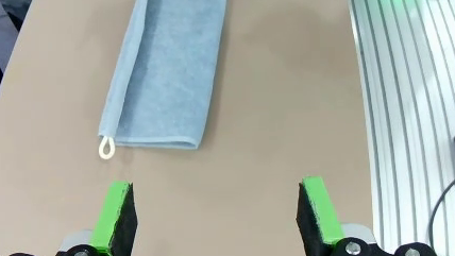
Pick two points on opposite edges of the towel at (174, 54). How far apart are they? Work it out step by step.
Physical size ≈ 15.6 cm
Endpoints: (122, 42), (217, 64)
Size in pixels = √((217 − 122)² + (64 − 42)²) = 98 px
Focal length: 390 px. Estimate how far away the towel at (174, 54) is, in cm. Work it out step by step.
Depth = focal length × physical size ÷ size in pixels = 390 × 15.6 ÷ 98 = 62.1 cm
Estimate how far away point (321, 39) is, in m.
0.573
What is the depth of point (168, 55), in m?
0.591
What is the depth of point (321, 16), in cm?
59.4
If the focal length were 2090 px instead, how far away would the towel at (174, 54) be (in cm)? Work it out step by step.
Depth = focal length × physical size ÷ size in pixels = 2090 × 15.6 ÷ 98 = 332.7 cm
